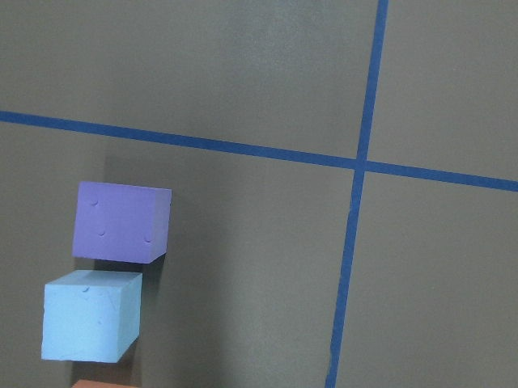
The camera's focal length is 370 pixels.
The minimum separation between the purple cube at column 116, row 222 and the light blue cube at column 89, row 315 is 20mm.
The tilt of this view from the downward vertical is 2 deg.
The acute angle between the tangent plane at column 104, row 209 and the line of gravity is 89 deg.
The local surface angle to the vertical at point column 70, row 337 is 82 deg.
